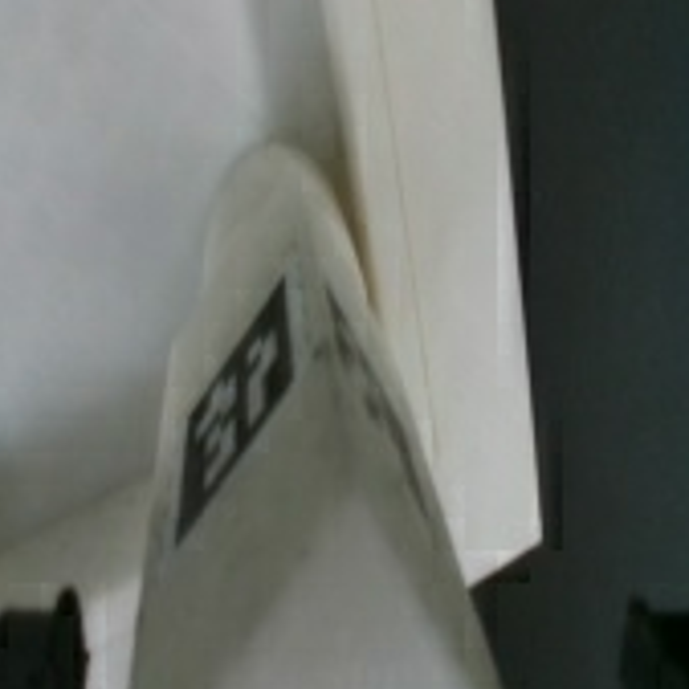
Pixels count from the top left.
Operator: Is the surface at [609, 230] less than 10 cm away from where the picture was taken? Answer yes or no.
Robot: no
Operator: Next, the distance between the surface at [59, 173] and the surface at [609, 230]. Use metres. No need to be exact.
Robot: 0.13 m
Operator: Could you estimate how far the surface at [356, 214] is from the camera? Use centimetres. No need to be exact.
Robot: 13 cm
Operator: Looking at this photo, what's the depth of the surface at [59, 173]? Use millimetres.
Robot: 136 mm
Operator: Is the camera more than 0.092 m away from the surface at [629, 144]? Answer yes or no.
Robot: yes
